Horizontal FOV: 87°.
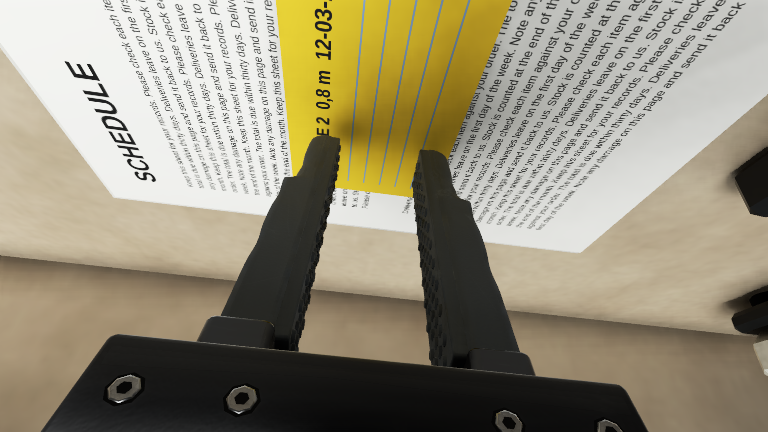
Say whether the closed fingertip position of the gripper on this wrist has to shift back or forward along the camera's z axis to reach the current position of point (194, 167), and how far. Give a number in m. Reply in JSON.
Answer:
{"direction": "forward", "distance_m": 0.052}

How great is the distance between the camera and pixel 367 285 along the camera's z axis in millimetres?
401

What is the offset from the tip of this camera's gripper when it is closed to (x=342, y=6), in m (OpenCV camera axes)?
(-0.011, -0.048, -0.031)

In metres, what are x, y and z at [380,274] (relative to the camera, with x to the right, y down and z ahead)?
(-0.003, 0.054, 0.377)

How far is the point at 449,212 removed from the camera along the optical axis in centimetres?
12.3

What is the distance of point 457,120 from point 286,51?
0.244 feet

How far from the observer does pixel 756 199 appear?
0.213 metres

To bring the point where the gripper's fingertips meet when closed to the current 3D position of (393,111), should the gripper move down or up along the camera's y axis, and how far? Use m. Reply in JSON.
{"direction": "up", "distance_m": 0.022}

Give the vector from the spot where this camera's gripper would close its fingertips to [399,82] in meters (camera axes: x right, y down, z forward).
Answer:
(0.009, -0.030, -0.006)

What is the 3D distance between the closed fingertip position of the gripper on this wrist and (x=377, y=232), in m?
0.150

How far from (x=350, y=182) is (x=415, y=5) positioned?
0.102 meters

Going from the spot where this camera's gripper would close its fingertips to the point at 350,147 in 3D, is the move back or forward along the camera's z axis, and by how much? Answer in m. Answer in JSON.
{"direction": "forward", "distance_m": 0.027}

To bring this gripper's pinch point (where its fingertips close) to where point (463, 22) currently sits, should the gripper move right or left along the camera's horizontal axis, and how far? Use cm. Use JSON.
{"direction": "right", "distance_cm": 2.9}

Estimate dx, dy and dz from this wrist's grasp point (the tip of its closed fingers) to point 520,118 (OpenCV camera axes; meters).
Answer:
(0.061, -0.020, 0.008)

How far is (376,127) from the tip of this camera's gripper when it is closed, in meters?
0.023

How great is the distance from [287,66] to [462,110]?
0.238ft

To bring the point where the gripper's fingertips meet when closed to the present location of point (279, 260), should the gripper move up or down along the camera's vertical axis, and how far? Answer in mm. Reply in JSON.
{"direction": "down", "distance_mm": 32}

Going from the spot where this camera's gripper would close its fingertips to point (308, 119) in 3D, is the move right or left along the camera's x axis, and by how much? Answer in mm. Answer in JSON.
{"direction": "left", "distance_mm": 31}

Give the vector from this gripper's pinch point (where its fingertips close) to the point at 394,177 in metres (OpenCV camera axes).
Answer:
(0.008, 0.002, 0.045)

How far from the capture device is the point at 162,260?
38.1cm
